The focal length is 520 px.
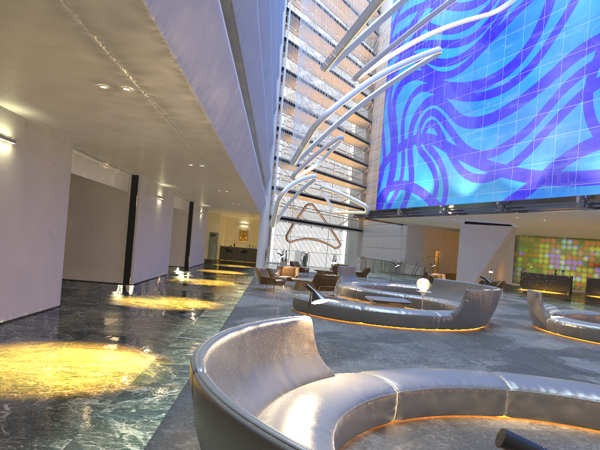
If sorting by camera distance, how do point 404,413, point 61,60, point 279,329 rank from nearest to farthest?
point 279,329
point 404,413
point 61,60

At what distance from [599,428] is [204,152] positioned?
8.44 metres

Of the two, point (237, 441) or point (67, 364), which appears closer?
point (237, 441)

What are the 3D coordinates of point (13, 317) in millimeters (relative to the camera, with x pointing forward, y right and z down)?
(8921, -4917, 1280)

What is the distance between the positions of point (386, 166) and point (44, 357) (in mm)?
37101

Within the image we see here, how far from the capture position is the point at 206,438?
8.08ft

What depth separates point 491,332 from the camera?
12.2 metres

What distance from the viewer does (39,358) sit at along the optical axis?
657cm

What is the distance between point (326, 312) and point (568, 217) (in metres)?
19.4

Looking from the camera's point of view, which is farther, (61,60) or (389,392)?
(61,60)

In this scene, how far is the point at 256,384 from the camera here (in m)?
4.23

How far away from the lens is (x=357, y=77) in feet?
73.6

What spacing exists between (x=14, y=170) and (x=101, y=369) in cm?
422

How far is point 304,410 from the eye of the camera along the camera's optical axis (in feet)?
13.2

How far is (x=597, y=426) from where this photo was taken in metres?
5.34

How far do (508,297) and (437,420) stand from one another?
2096 cm

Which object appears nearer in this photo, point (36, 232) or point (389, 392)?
point (389, 392)

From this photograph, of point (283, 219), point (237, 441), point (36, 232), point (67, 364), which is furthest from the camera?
point (283, 219)

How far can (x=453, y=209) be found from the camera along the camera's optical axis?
30.3m

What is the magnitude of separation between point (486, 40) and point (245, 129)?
25337mm

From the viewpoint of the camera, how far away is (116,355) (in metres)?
7.05

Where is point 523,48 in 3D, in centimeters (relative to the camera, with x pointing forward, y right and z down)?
(2812, 1210, -1053)

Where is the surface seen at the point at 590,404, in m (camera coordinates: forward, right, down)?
(5.36, 3.00, 1.67)
